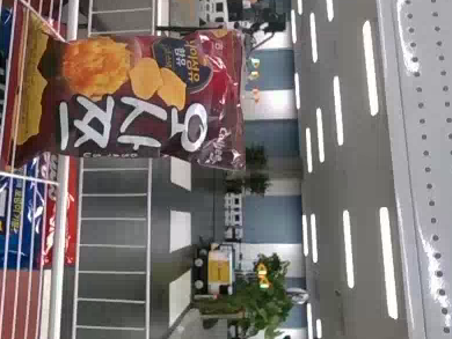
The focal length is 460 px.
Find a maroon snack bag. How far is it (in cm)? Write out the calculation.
Position in the image: (141, 96)
Edges: (22, 99), (239, 99)
Span in the image = 239 - 22 = 217 px
Real span ≈ 21.8 cm
Distance from the camera = focal length · real span / span in the image = 460 · 21.8 / 217 = 46.2 cm
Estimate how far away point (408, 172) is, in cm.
44.5
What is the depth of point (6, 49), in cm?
45.5
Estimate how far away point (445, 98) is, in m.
0.453
